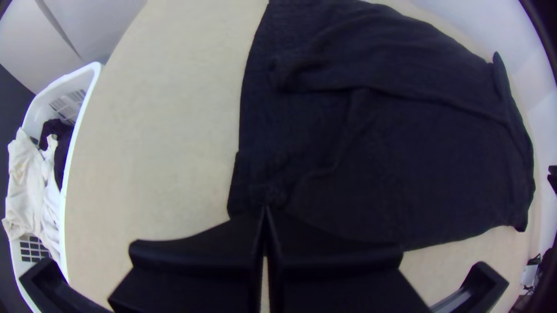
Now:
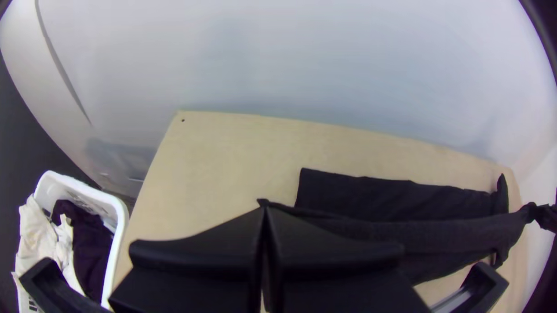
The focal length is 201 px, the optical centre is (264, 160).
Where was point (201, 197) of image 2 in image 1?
[175, 21]
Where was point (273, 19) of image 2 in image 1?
out of view
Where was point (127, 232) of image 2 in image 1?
[101, 75]
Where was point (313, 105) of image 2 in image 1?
out of view
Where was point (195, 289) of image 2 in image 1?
on the gripper
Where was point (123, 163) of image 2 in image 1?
hidden
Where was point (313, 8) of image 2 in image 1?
out of view
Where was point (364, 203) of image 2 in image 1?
[340, 6]
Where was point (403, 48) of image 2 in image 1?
out of view
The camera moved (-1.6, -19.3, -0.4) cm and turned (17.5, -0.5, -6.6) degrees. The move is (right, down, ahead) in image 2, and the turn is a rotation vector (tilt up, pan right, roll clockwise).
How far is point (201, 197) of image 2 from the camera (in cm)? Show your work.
Same point in image 1: (175, 21)
Lens distortion: too large to triangulate
Depth: about 27.5 cm
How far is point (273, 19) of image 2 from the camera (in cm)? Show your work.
Same point in image 1: out of view, so can't triangulate
Depth: about 23.6 cm
